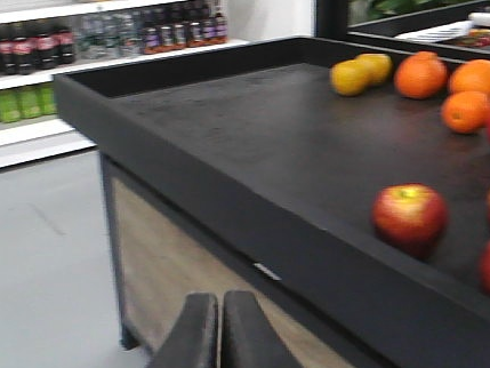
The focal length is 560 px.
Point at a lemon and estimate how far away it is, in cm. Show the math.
Position in the image: (348, 76)
Endpoints: (330, 77), (370, 77)
Size in pixels = 370 − 330 = 40 px
Real size ≈ 8.7 cm
Distance from the camera = focal length × real size ÷ size in pixels = 560 × 8.7 ÷ 40 = 121.8 cm
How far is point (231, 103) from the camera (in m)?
1.249
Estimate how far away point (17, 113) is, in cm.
304.9
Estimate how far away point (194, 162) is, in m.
0.770
